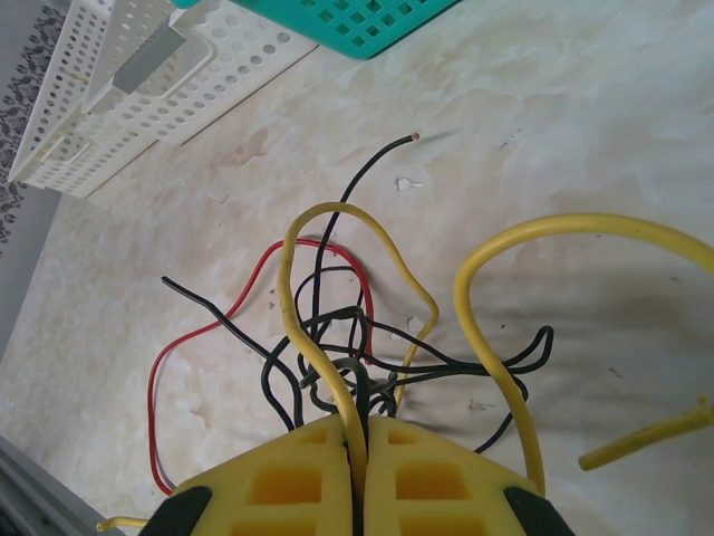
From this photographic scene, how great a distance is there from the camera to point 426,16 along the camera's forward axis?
9.29 inches

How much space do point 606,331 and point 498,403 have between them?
44mm

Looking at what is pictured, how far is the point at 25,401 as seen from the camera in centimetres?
49.3

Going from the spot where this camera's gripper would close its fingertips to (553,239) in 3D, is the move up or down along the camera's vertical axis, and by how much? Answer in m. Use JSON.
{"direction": "up", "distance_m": 0.048}

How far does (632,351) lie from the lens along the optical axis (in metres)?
0.136

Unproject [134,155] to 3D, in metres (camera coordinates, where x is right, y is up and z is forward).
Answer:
(-0.251, 0.131, 0.490)

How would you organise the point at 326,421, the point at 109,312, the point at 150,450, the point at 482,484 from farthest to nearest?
the point at 109,312
the point at 150,450
the point at 326,421
the point at 482,484

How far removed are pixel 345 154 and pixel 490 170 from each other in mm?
96

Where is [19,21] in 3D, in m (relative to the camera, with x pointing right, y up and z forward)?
(-0.546, 0.405, 0.704)

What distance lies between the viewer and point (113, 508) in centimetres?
30.3

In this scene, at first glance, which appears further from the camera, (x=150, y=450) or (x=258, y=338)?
(x=150, y=450)

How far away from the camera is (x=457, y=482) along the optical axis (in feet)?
0.223

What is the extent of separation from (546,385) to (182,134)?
37.5 cm

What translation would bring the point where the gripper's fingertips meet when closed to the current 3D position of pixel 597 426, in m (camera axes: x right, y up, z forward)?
(0.074, -0.012, 0.042)

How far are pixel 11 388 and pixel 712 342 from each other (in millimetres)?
688

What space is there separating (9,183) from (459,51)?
0.751 m

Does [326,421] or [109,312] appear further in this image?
[109,312]

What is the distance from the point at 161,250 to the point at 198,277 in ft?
0.261

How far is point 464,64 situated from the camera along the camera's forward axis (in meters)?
0.217

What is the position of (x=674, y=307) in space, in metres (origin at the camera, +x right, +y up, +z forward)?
(0.096, -0.011, 0.132)

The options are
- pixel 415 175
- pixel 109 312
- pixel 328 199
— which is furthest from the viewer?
pixel 109 312

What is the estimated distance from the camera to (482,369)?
0.532ft

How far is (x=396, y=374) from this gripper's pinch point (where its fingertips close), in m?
0.093

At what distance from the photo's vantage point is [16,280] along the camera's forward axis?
0.676 meters

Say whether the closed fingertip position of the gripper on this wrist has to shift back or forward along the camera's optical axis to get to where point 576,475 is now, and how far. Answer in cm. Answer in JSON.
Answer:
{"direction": "forward", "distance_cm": 4.2}

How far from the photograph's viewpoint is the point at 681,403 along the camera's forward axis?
12.4cm
